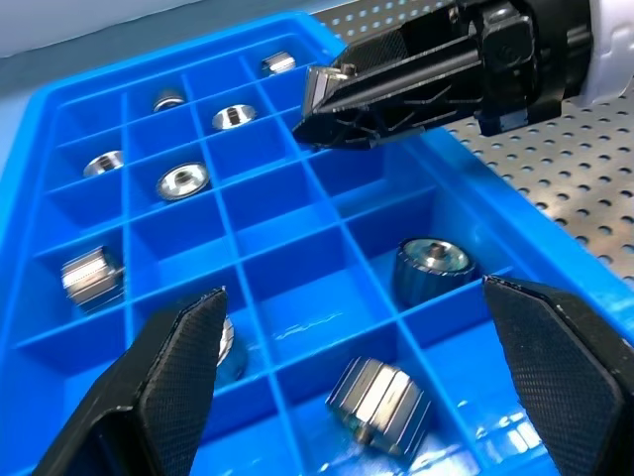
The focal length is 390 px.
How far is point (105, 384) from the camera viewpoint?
65 millimetres

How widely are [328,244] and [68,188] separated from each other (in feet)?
0.565

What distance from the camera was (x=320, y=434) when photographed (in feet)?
0.540

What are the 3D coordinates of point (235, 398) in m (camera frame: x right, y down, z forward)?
(-0.033, 0.061, 0.155)

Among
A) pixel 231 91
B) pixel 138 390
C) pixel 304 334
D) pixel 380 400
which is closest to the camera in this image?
pixel 138 390

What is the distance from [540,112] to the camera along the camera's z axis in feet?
0.478

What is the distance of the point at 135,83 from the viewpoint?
30.6 cm

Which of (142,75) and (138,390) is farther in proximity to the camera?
(142,75)

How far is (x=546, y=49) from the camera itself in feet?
0.428

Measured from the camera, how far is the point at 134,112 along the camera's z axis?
312 millimetres

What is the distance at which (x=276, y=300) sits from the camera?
20.8cm

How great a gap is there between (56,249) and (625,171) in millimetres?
343

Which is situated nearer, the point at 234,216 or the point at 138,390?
the point at 138,390

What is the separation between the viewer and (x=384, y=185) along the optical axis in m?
0.252

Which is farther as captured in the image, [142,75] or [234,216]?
[142,75]

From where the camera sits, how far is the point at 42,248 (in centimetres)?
21.5

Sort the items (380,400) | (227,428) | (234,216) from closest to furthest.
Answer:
1. (380,400)
2. (227,428)
3. (234,216)

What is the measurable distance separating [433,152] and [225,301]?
13.3 centimetres

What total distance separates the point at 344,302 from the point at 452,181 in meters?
0.080

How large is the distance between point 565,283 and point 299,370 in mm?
103

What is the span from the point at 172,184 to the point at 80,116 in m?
0.133

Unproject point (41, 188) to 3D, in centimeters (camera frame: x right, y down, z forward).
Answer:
(-17.0, -3.5, 23.5)

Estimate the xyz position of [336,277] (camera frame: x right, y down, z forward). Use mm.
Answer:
(10, 17, 212)
